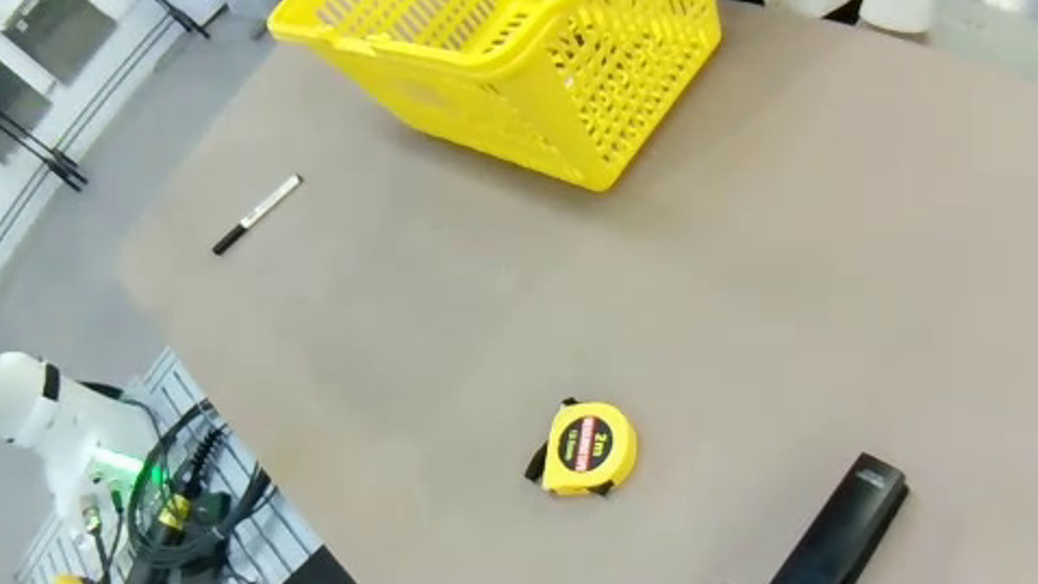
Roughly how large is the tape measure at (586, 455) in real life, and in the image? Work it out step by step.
True span ≈ 6.3 cm
Opposite edges: (566, 493), (613, 407)
Span in pixels = √((613 − 566)² + (493 − 407)²) = 98 px
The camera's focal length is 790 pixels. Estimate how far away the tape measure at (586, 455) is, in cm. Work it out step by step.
Distance = focal length × true span ÷ span in pixels = 790 × 6.3 ÷ 98 = 50.8 cm
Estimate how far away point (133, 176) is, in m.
3.513
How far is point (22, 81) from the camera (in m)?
3.656
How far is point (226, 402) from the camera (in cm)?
75.5
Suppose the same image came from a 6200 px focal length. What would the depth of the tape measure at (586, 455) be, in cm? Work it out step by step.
Distance = focal length × true span ÷ span in pixels = 6200 × 6.3 ÷ 98 = 398.6 cm
